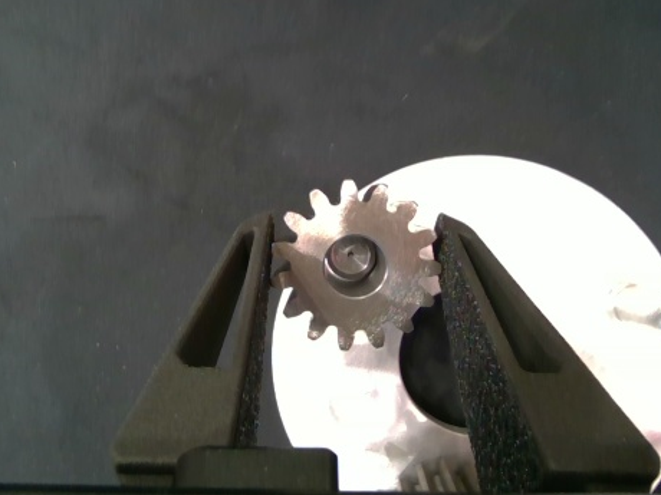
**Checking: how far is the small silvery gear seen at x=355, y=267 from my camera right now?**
About 11.4 centimetres

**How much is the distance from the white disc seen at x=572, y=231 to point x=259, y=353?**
About 11.9 centimetres

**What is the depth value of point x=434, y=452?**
About 15.7 centimetres

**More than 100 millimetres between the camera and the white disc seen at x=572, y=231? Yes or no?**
Yes

